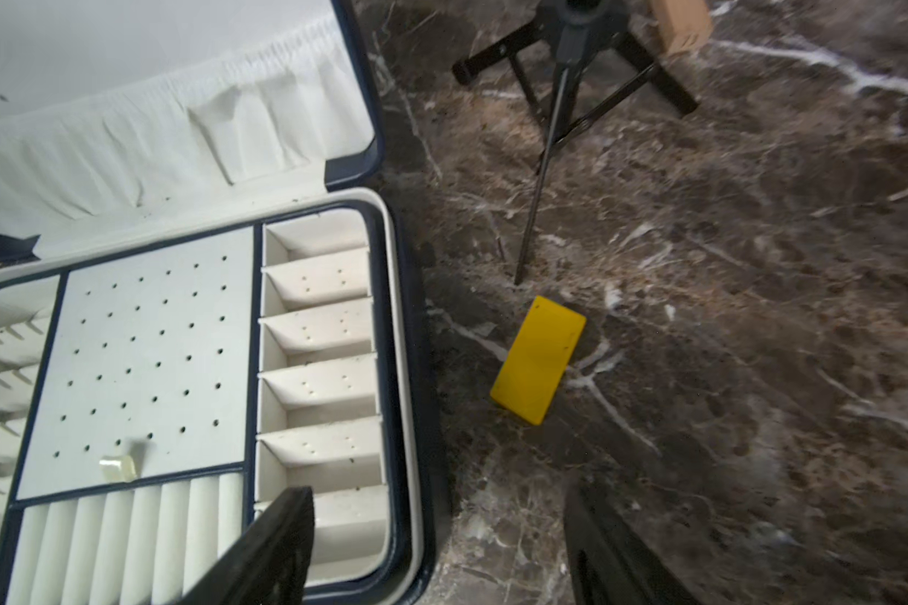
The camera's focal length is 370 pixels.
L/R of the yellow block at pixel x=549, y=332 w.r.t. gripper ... right
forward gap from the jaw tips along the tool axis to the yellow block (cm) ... 10.4
